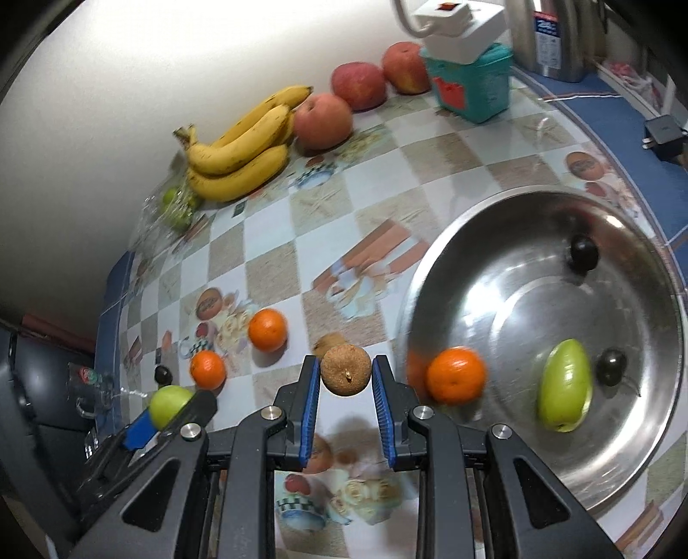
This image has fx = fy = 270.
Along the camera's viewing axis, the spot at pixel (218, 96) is 0.293 meters out.
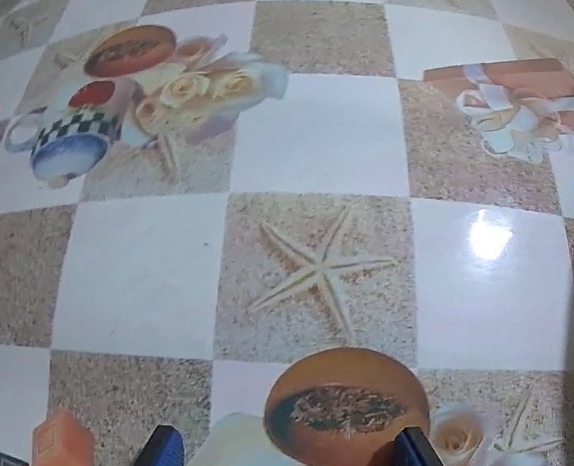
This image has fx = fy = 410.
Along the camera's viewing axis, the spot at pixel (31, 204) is 0.161 meters out.
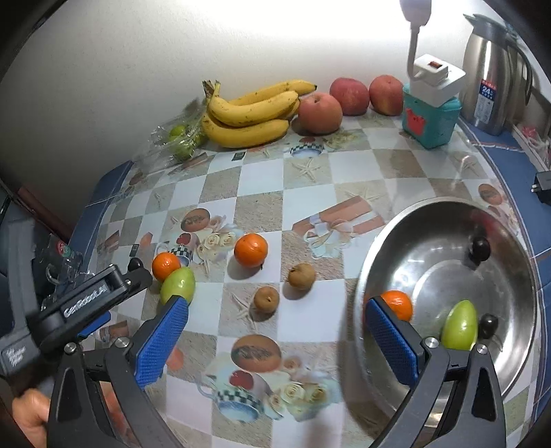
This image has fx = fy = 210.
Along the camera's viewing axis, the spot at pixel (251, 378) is 0.165 meters out.
